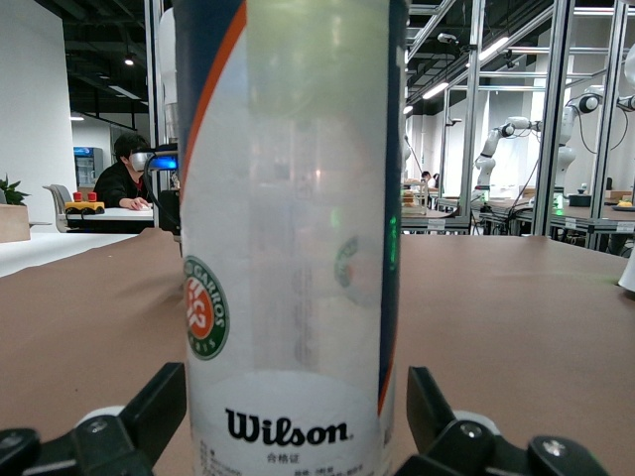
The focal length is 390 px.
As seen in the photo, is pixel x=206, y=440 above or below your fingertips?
below
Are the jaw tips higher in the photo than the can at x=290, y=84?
no
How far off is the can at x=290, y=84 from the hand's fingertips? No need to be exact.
12 cm
